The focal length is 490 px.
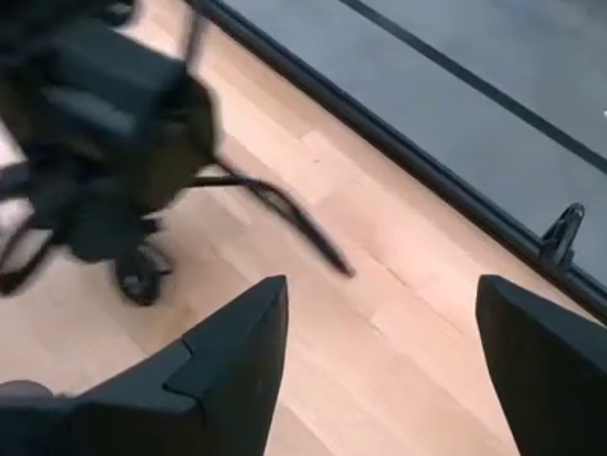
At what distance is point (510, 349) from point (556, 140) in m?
2.079

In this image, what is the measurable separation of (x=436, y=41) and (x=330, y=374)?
2.085 meters

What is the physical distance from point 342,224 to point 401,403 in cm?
16.2

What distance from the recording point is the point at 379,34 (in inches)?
83.69

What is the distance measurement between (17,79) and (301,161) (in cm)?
27.8

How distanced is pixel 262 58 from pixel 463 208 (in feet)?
0.930

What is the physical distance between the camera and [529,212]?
1.669 meters

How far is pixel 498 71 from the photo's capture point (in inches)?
81.52

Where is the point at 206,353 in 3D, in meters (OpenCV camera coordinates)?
(-0.013, 0.018, 0.070)

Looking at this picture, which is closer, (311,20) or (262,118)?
(262,118)

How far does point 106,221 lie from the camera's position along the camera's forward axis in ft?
1.000

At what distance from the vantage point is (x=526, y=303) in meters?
0.085

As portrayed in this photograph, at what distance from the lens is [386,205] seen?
0.463 meters

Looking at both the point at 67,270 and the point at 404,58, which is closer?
the point at 67,270

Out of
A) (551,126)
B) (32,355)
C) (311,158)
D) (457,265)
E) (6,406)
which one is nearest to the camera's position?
(6,406)

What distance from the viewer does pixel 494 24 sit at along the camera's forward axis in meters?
2.266

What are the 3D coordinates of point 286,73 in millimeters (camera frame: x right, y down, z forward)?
(-18, -172, 545)

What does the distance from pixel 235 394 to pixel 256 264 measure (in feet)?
1.159

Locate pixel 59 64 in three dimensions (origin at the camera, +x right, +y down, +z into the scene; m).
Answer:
(-0.113, -0.076, 0.235)

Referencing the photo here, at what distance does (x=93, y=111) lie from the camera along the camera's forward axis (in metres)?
0.236

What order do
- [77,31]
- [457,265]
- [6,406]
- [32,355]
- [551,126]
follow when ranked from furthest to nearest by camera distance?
1. [551,126]
2. [457,265]
3. [32,355]
4. [77,31]
5. [6,406]

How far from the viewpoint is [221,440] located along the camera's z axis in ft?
0.211
